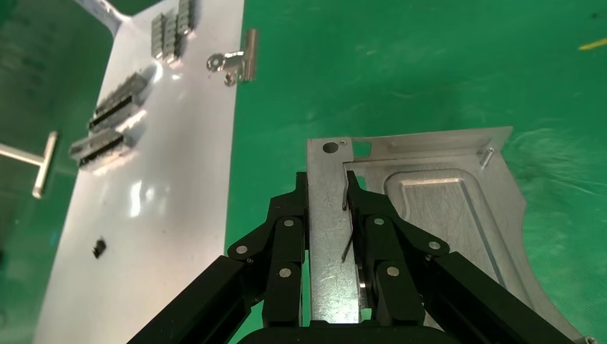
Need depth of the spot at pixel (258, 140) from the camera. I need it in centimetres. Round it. 29
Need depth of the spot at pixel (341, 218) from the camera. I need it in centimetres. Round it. 14
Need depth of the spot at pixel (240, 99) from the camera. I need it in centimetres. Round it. 33
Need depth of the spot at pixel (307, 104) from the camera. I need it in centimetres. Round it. 29
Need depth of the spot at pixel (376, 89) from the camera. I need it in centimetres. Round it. 26
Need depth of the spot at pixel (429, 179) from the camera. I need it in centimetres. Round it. 19
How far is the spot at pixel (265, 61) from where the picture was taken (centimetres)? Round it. 33
